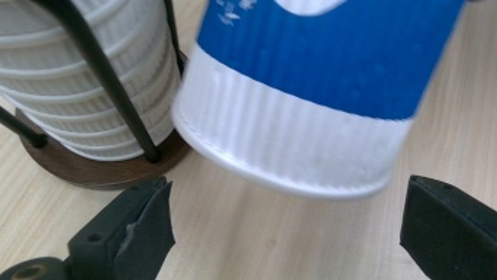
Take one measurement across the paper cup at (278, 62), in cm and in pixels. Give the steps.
Actual span ≈ 5.8 cm
Edge pixels: (199, 35), (414, 109)
Apparent span = √((414 - 199)² + (109 - 35)²) = 227 px
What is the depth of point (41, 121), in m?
0.141
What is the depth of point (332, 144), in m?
0.077
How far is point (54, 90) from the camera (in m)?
0.113
